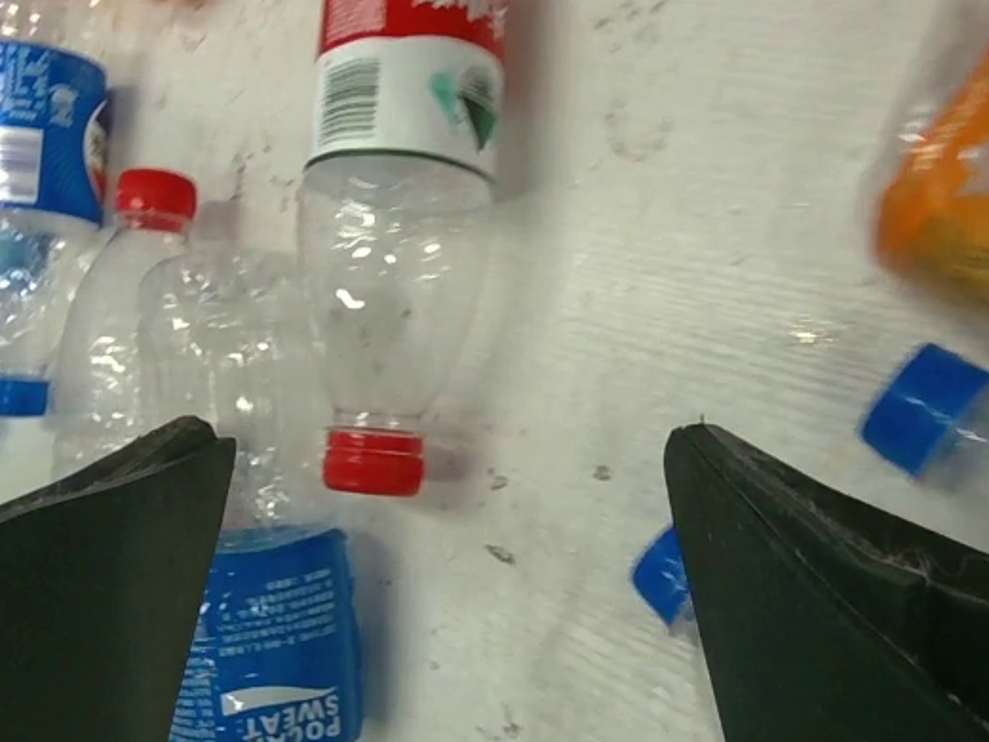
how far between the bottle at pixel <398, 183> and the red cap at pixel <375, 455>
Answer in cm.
Roughly 8.3 cm.

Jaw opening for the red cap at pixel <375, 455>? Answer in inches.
Around 0.8 in, I'd say.

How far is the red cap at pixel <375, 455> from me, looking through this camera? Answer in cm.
Maybe 25.2 cm.

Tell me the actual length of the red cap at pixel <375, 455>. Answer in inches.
Around 1.2 in long.

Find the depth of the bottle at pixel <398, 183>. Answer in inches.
About 9.8 in.

